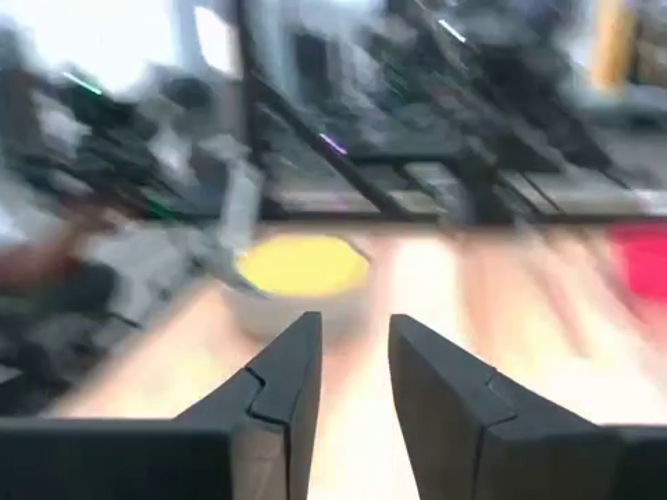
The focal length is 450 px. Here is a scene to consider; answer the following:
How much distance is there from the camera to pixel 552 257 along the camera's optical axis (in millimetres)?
600

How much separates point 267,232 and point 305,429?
694 millimetres

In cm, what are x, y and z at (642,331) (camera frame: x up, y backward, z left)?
(-7.7, -42.9, -29.2)

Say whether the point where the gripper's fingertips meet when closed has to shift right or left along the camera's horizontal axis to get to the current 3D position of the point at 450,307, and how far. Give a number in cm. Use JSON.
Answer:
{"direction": "right", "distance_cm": 12.0}

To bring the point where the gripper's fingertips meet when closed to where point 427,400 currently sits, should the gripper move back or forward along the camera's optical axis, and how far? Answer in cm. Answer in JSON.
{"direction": "back", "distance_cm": 3.1}

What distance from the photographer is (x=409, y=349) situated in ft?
0.284

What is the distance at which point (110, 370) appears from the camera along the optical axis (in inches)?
16.33

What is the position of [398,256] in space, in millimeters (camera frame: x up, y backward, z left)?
(-9, -639, -91)

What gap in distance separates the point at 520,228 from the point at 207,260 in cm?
47.0

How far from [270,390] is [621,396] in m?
0.376

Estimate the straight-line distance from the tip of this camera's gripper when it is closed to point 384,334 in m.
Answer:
0.347

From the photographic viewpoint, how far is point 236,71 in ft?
2.222

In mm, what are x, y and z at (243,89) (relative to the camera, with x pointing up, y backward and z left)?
(246, -687, 138)

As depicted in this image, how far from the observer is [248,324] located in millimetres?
440

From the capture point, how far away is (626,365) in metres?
0.383

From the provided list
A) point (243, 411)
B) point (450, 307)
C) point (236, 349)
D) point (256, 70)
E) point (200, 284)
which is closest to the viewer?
point (243, 411)

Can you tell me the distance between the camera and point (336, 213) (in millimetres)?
783

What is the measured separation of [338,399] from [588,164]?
0.384m

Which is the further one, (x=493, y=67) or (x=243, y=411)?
(x=493, y=67)

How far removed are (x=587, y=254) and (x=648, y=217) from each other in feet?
0.603

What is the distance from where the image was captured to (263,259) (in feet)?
1.676

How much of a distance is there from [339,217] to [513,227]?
0.921 feet

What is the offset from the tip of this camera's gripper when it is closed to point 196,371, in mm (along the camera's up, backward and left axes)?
(-92, -298, 133)

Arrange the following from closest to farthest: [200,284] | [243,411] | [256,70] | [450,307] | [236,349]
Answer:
[243,411] → [236,349] → [450,307] → [200,284] → [256,70]

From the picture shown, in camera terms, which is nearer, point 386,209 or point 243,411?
point 243,411

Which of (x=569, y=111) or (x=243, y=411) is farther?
(x=569, y=111)

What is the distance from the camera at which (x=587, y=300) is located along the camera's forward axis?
48.8 centimetres
